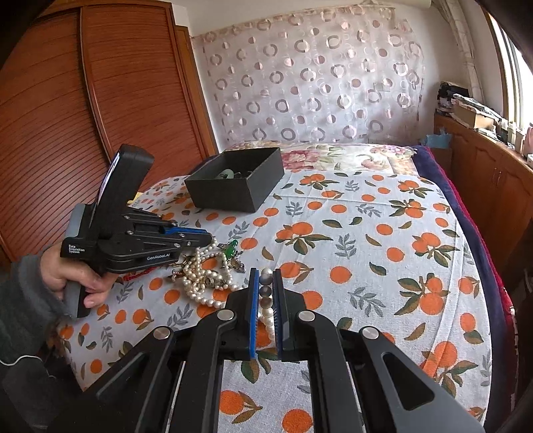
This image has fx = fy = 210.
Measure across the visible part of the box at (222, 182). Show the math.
Physical span ≈ 16.4 cm
Endpoints: (185, 185), (280, 178)
Apparent span = sqrt((280 - 185)^2 + (185 - 178)^2) = 95 px
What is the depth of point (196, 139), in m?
1.333
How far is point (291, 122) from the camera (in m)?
1.966
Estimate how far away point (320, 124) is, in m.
1.876
